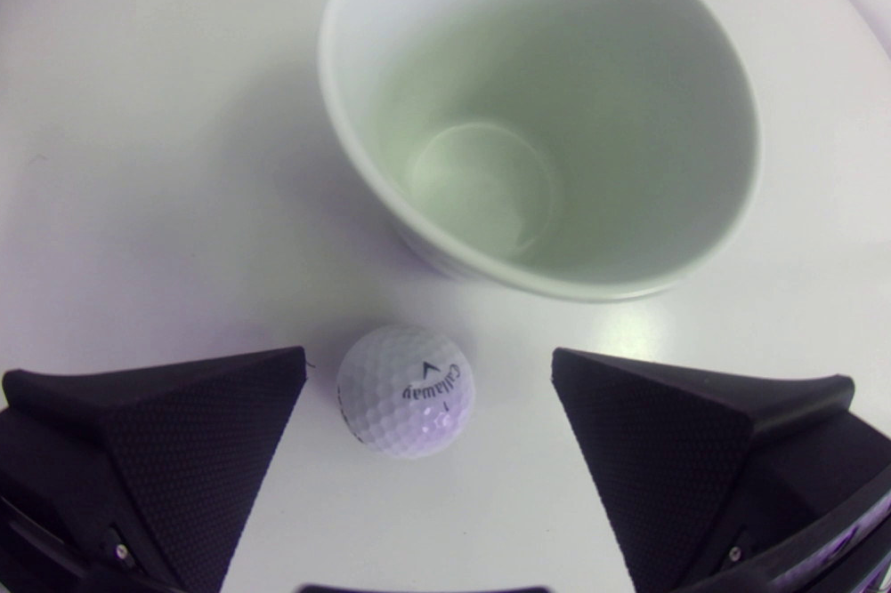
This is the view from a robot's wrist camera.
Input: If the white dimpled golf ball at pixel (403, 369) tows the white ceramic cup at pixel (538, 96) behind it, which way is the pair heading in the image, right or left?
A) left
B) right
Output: A
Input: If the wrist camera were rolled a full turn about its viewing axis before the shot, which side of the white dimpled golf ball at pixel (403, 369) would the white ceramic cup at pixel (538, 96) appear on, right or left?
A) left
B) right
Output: B
